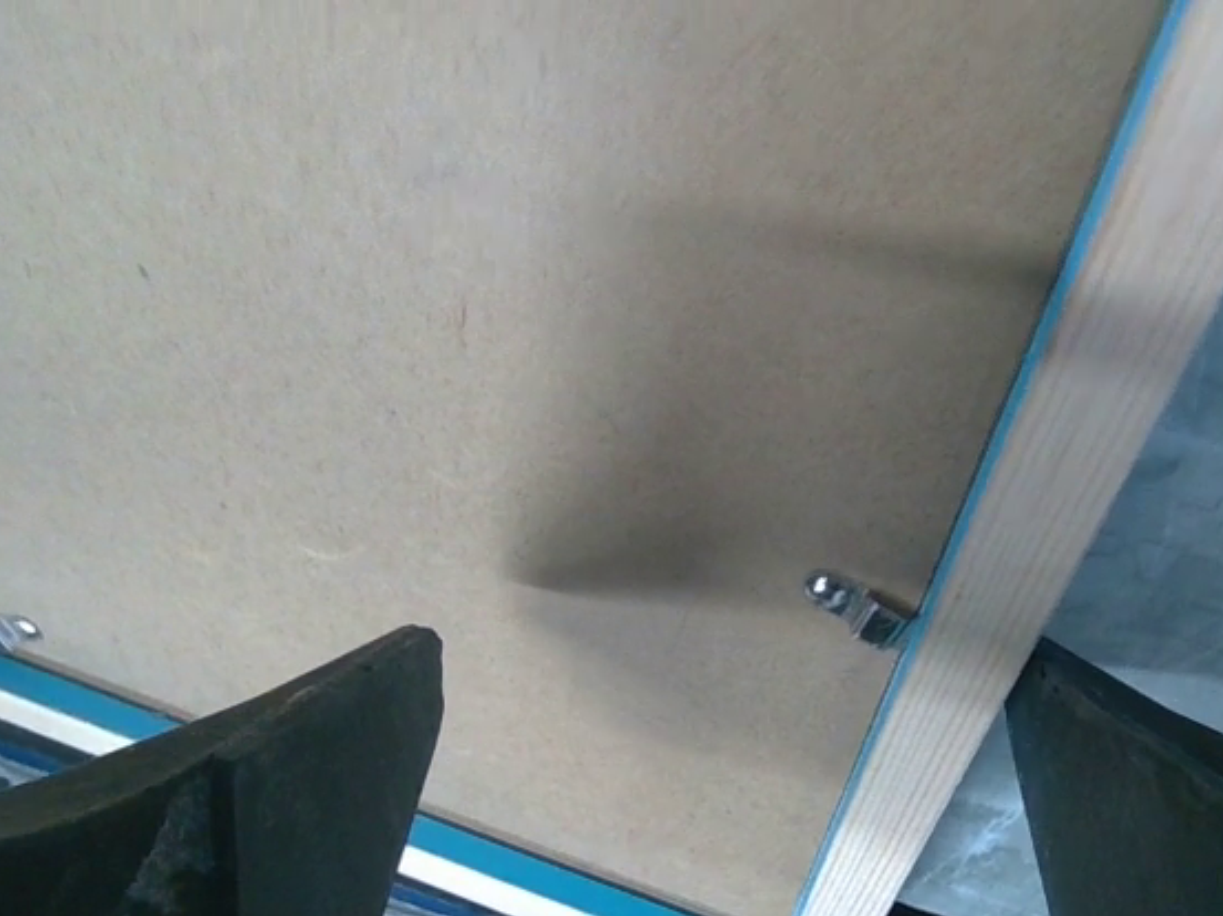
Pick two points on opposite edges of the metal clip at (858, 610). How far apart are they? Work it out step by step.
True size ≈ 1.7 cm
Edge pixels: (805, 585), (905, 632)
Size in pixels = √((905 − 805)² + (632 − 585)²) = 110 px
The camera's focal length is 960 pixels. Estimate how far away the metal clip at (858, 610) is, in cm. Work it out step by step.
Distance from the camera = focal length × true size ÷ size in pixels = 960 × 1.7 ÷ 110 = 14.8 cm
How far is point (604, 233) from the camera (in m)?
0.123
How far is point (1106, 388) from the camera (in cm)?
11.2
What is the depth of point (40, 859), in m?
0.066
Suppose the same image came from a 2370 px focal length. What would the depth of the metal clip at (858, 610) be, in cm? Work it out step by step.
Distance from the camera = focal length × true size ÷ size in pixels = 2370 × 1.7 ÷ 110 = 36.6 cm
